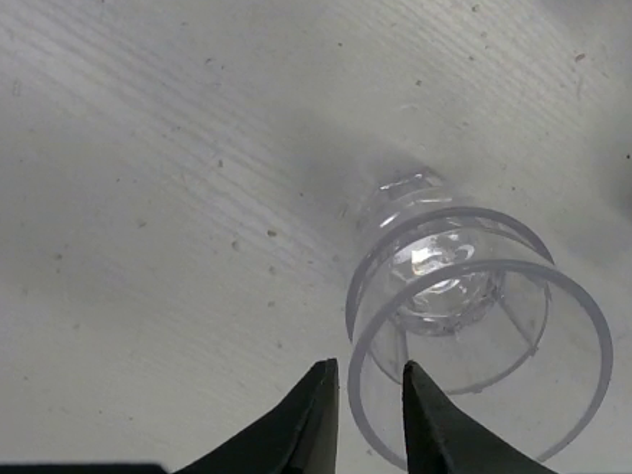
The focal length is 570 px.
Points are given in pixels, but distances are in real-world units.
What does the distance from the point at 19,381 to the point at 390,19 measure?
8.42 inches

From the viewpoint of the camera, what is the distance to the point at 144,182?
0.219 metres

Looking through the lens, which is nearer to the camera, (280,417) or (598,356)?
(280,417)

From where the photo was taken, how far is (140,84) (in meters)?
0.206

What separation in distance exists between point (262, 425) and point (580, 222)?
0.183 meters

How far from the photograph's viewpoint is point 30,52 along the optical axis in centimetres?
20.2

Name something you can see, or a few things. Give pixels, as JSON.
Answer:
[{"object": "clear glass", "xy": [475, 313]}]

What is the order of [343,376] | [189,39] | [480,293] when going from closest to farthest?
1. [189,39]
2. [480,293]
3. [343,376]

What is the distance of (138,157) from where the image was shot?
0.708 ft

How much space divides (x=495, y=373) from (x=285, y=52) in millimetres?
166

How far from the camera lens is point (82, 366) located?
0.824ft

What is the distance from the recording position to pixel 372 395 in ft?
0.847

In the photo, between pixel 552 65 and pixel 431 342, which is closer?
pixel 552 65

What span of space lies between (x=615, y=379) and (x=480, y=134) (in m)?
0.144

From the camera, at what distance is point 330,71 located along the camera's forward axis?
204 mm

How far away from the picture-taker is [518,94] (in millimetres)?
206

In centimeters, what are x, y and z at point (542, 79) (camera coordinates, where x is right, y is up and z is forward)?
(8.3, 5.8, 20.4)

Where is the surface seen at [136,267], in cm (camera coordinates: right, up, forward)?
(-7.1, -1.2, 23.3)
